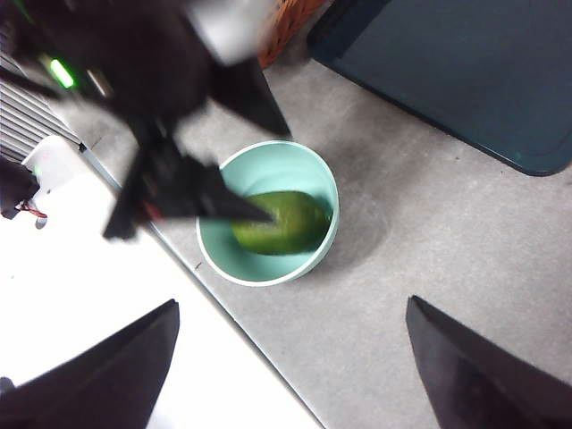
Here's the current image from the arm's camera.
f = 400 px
By my estimate, the spot at (237, 229) is 33cm from the camera.
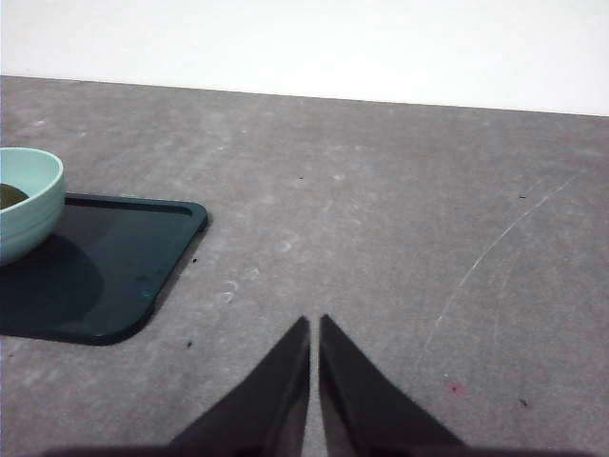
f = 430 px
By my estimate, the spot at (73, 117) is 59cm from the camera.
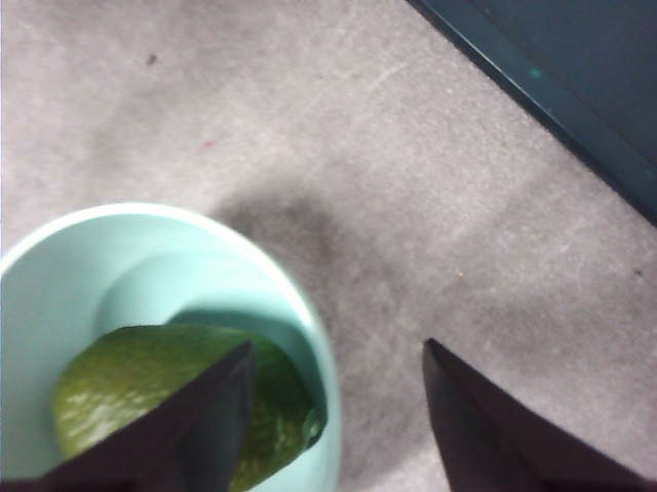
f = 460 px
By my estimate, the spot at (388, 287) is 17cm from the camera.
